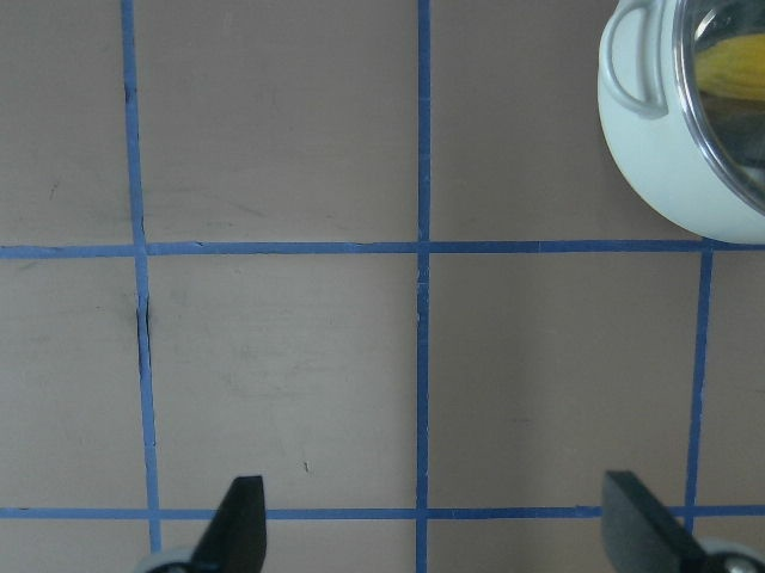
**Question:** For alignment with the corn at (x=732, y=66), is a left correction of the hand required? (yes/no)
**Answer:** no

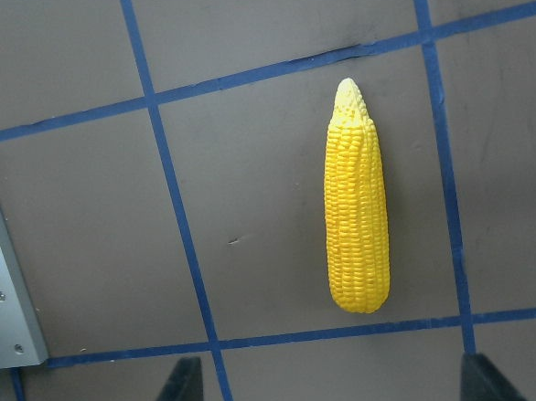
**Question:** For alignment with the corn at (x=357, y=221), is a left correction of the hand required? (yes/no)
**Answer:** no

